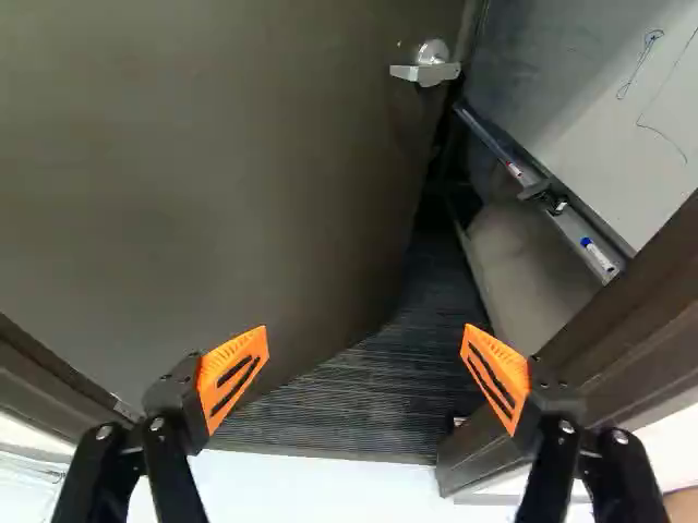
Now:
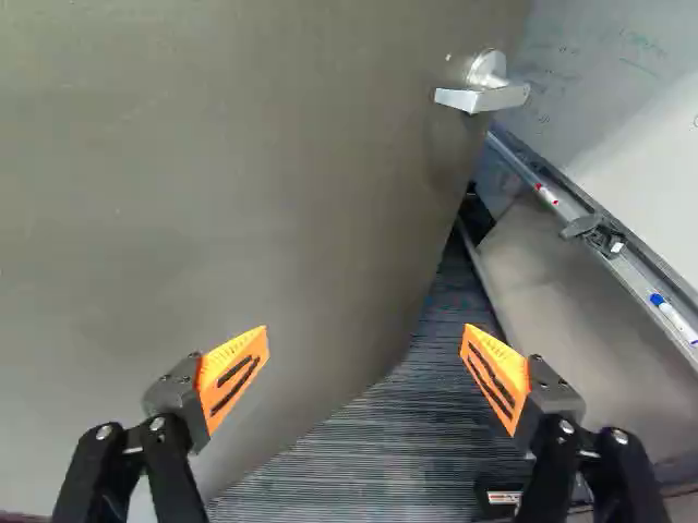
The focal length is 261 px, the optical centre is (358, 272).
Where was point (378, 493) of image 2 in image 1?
[362, 419]
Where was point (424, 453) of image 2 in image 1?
[404, 392]
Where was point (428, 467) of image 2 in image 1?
[406, 403]
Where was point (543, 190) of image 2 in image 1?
[511, 166]
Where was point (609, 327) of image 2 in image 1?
[563, 282]
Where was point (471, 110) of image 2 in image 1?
[417, 81]
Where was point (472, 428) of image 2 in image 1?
[447, 375]
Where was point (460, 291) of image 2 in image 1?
[447, 267]
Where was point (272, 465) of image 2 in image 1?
[272, 395]
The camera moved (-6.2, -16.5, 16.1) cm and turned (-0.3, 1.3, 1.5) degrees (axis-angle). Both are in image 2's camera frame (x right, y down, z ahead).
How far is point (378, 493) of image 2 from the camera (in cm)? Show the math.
In image 1: (362, 419)
Lens distortion: small
With the camera's turn undone = (362, 419) rotated by (0.3, -1.3, -1.5) degrees = (360, 417)
Shift in y = 417 - 493 = -76 px
Pixels from centre = 417 - 272 = 145 px
Depth = (focal length * move down - pixels from centre * move ahead) / shift = (261 * (-16.5) - 145 * 16.1) / (-76) = (-4306.5 - 2334.5) / (-76) = -6641 / (-76) = 87.4 cm
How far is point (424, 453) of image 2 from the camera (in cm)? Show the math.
In image 1: (404, 392)
Lens distortion: small
With the camera's turn undone = (404, 392) rotated by (0.3, -1.3, -1.5) degrees = (401, 389)
Shift in y = 389 - 453 = -64 px
Pixels from centre = 389 - 272 = 117 px
Depth = (focal length * move down - pixels from centre * move ahead) / shift = (261 * (-16.5) - 117 * 16.1) / (-64) = (-4306.5 - 1883.7) / (-64) = -6190.2 / (-64) = 96.7 cm
